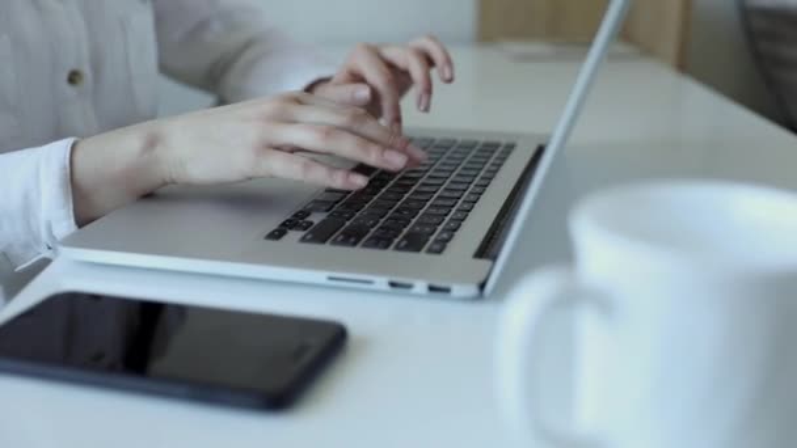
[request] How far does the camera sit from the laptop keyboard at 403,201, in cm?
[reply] About 93.0 cm.
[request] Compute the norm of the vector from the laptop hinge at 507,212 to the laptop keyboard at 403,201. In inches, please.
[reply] About 2.7 in, straight-line.
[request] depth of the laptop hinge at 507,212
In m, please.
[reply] Somewhere near 0.912 m.
